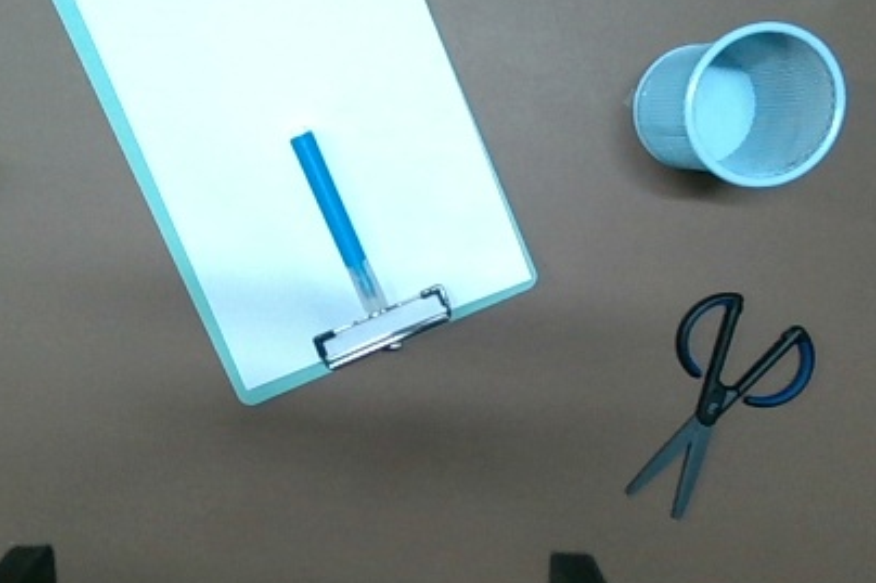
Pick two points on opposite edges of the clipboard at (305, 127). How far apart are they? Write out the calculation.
True size ≈ 22.0 cm
Edges: (146, 199), (449, 63)
Size in pixels = √((449 - 146)² + (199 - 63)²) = 332 px
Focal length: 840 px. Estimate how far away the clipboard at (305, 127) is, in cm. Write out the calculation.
Depth = focal length · true size / size in pixels = 840 · 22.0 / 332 = 55.7 cm
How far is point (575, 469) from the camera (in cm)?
58.9
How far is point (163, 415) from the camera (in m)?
0.585
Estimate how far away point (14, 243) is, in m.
0.568
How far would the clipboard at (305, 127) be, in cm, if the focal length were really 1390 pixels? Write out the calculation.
Depth = focal length · true size / size in pixels = 1390 · 22.0 / 332 = 92.1 cm
